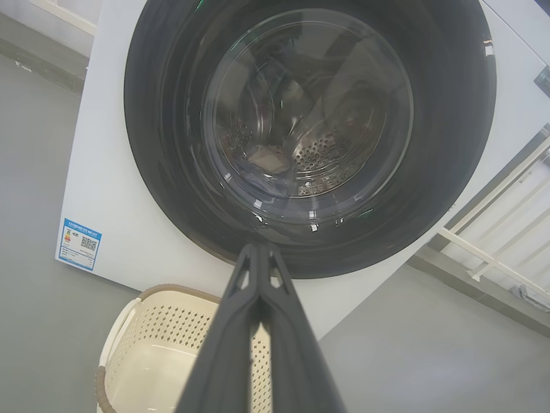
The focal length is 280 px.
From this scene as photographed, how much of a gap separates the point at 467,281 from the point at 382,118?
60.63 inches

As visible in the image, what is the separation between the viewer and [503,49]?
34.2cm

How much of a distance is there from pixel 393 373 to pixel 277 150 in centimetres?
73.4

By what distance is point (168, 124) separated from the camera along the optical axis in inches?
14.41

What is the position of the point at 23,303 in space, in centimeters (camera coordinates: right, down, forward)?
(-42.4, 16.3, 44.8)

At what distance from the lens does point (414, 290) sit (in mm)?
1273

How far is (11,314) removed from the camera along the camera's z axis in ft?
1.400

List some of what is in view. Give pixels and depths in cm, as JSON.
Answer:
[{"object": "white railing", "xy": [531, 229], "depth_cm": 151.7}, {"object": "clothes", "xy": [267, 159], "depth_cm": 44.6}]

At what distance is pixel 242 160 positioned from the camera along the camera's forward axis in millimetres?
441

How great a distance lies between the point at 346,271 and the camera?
0.472 meters

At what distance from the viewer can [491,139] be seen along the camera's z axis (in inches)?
15.75

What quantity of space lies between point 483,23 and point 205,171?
38.2 cm

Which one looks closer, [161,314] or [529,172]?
[161,314]

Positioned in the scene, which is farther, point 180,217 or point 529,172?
point 529,172

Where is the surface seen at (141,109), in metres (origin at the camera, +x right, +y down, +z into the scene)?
(-0.170, -0.123, 0.346)

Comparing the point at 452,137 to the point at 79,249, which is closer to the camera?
the point at 452,137

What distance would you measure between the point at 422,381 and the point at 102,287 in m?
0.898

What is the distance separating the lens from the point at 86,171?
42.2 cm
